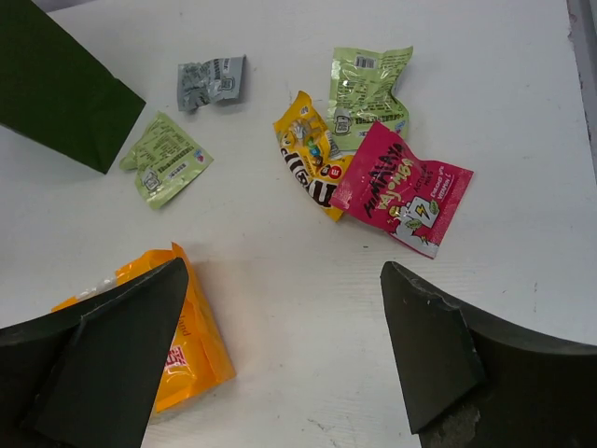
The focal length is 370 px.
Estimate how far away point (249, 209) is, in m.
0.389
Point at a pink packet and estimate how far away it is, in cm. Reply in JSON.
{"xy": [407, 196], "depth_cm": 32.5}
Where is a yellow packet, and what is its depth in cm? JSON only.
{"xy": [310, 151], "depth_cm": 36.6}
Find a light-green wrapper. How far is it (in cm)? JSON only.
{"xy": [364, 88], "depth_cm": 37.0}
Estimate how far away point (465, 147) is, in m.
0.340
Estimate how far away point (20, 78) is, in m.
0.345
